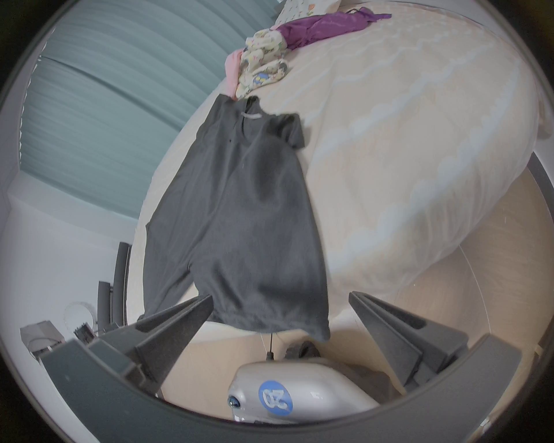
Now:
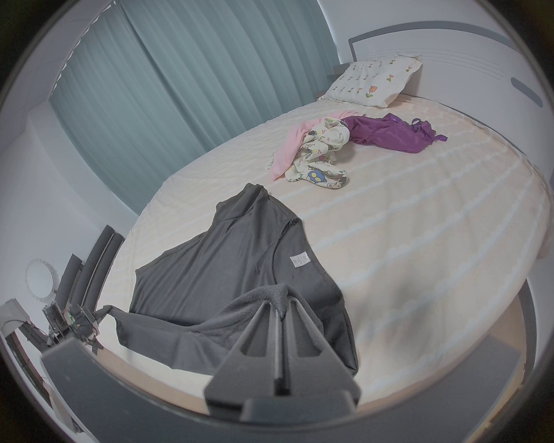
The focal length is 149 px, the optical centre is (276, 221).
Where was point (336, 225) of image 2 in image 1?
[283, 97]
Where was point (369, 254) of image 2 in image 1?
[318, 96]
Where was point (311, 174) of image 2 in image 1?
[255, 79]
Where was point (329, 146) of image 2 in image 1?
[263, 49]
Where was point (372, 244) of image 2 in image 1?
[320, 89]
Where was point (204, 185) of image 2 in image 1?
[180, 152]
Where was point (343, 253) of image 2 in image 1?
[292, 109]
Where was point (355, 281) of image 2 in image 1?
[307, 120]
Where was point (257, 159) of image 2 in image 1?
hidden
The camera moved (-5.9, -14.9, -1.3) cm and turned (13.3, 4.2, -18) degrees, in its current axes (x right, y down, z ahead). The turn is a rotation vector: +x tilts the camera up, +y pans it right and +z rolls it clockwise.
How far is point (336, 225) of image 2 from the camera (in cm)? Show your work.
Match in image 1: (283, 97)
Lens distortion: too large to triangulate
Estimated depth ≈ 25.9 cm
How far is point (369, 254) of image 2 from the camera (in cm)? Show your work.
Match in image 1: (318, 96)
Lens distortion: too large to triangulate
Estimated depth ≈ 20.2 cm
